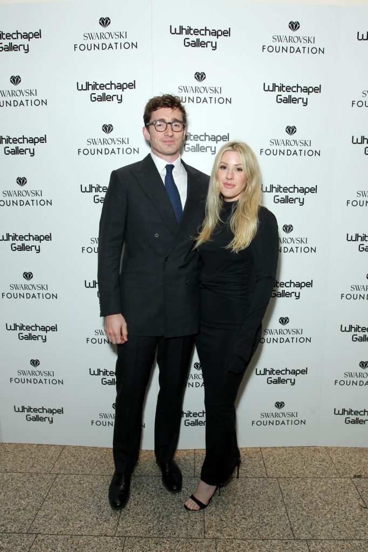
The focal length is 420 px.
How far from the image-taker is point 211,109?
259 cm

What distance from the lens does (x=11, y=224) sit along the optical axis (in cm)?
277

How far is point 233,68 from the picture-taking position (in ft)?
8.38

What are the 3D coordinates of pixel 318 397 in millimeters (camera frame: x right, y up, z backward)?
(945, -855, -2959)

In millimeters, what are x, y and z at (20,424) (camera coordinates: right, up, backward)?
(-1175, -1069, -3014)

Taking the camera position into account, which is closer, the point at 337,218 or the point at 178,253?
the point at 178,253

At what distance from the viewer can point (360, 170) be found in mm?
2674

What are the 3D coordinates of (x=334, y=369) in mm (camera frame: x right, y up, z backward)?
(1048, -651, -2930)

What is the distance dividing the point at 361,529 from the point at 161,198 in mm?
2012

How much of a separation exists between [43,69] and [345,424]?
10.2 ft

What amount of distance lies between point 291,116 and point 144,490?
8.01ft

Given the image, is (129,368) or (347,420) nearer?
(129,368)

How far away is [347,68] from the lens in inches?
101

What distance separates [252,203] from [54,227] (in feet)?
4.48

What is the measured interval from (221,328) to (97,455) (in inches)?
55.2

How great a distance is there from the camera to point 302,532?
2156 mm

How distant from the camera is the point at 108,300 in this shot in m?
2.23

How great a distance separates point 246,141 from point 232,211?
0.76m

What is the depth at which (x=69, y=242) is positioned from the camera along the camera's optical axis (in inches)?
108

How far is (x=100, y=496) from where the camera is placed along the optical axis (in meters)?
2.42

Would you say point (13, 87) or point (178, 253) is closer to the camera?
point (178, 253)
